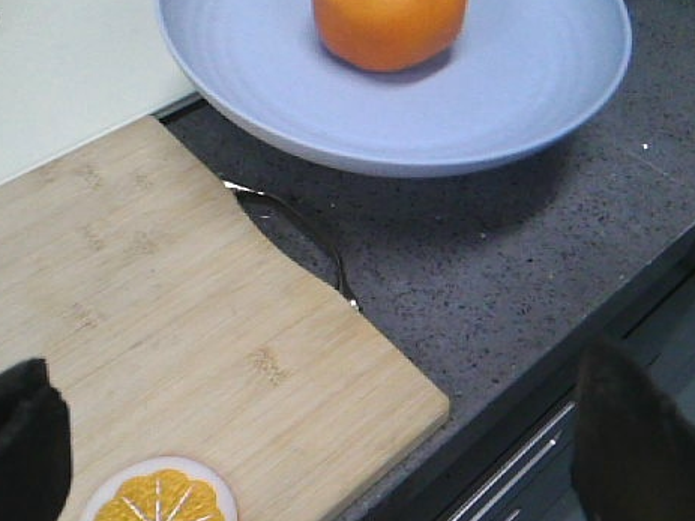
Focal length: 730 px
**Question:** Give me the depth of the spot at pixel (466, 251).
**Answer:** Roughly 36.9 centimeters from the viewpoint.

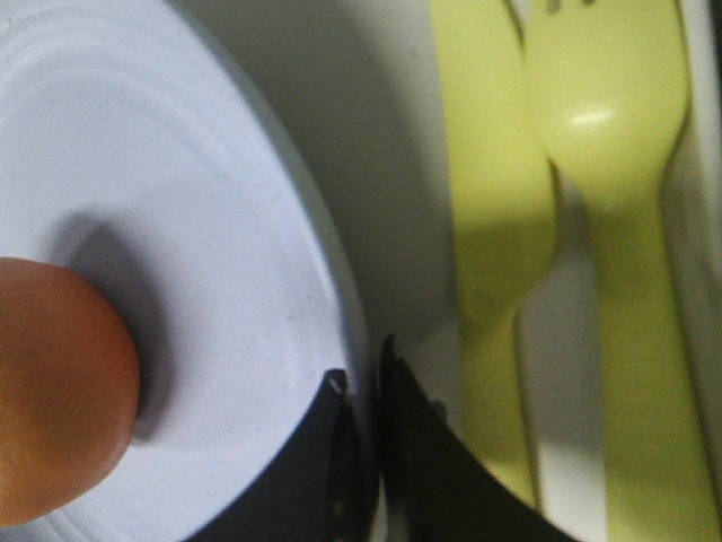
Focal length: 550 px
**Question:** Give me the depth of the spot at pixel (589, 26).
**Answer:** Roughly 9.7 centimeters from the viewpoint.

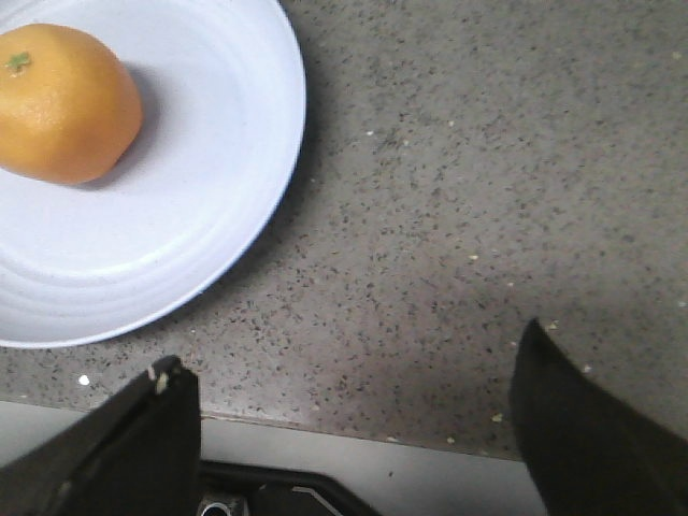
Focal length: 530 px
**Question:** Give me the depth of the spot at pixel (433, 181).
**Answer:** Roughly 26.4 centimeters from the viewpoint.

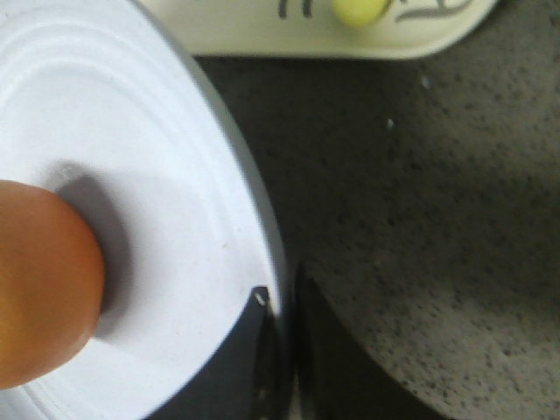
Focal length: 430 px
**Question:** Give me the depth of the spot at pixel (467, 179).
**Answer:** Roughly 16.5 centimeters from the viewpoint.

